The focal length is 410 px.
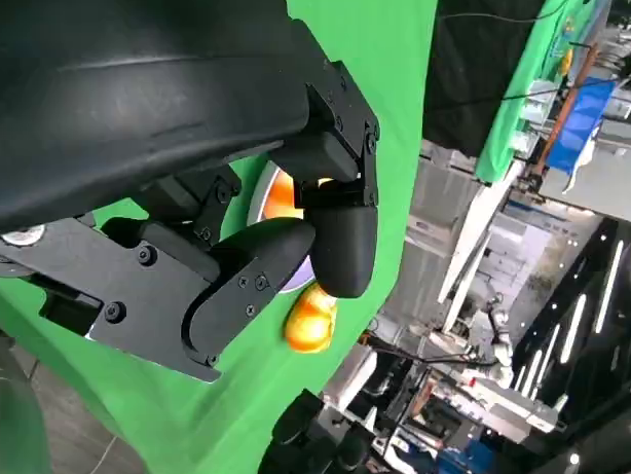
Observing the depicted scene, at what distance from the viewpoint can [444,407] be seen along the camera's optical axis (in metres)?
3.020

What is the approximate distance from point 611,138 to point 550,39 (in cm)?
76.4

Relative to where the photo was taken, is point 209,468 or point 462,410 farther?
point 462,410

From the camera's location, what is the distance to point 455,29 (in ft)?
3.122

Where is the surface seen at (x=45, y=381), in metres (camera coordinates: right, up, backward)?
(-0.787, -0.425, -1.168)

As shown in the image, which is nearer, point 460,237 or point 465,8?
point 465,8

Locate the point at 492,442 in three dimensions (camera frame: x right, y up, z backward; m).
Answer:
(1.818, -2.119, -4.089)

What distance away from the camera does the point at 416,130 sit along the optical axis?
0.643 metres

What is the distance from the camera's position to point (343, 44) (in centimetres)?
37.6

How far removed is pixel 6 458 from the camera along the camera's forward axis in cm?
35.2

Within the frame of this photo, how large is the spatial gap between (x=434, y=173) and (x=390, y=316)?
149.8 cm

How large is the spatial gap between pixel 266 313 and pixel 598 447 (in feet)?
13.295

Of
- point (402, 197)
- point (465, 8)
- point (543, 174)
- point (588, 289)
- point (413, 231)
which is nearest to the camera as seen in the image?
point (402, 197)

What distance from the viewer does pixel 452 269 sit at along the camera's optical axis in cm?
163.6

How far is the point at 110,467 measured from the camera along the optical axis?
156.3 centimetres

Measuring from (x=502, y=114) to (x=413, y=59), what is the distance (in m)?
0.607

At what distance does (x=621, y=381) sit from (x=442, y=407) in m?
1.731

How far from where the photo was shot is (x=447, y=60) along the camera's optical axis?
1.009 metres

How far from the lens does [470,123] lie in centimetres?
108.3

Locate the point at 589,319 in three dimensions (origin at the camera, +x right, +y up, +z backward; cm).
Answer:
(293.3, -88.5, -427.2)

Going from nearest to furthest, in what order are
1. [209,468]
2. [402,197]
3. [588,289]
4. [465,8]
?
[209,468], [402,197], [465,8], [588,289]

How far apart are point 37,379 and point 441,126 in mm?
1351

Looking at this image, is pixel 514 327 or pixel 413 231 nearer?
pixel 413 231
